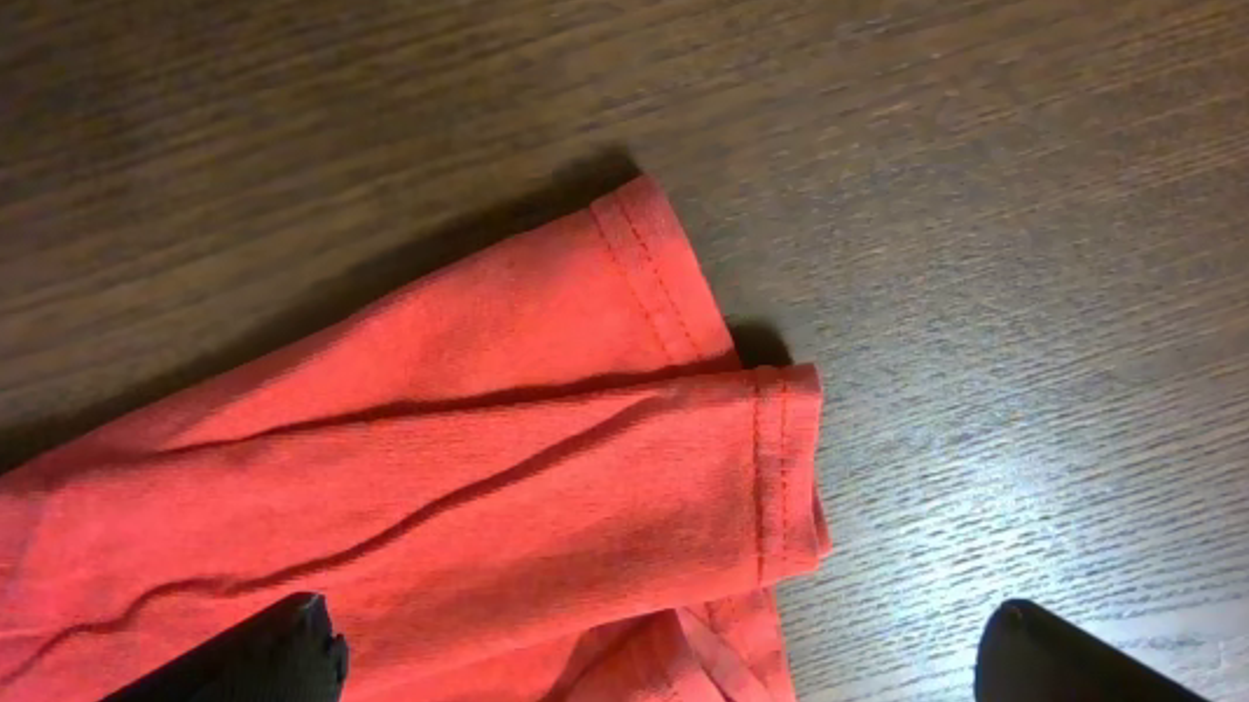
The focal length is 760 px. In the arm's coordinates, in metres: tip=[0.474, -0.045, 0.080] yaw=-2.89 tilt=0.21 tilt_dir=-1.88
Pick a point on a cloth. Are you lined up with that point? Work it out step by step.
Cloth: at (506, 464)
Going straight down, the gripper lands at: (619, 431)
Gap right in the image ≈ -0.025 m
Gap up in the image ≈ -0.008 m
Image right, in the arm's axes = (cos(yaw), sin(yaw)) = (cos(-2.89), sin(-2.89)) = (-0.969, -0.249)
Image up, in the arm's axes = (-sin(yaw), cos(yaw)) = (0.249, -0.969)
Move = gap right × image right + gap up × image up = -0.025 × (-0.969, -0.249) + (-0.008) × (0.249, -0.969) = (0.022, 0.014) m
Goal = tip + move = (0.474, -0.045) + (0.022, 0.014) = (0.496, -0.031) m
Length of the move = √(0.022² + 0.014²) = 0.026 m
Lined up (within 0.02 m)? 0.026 ≥ 0.02, so no
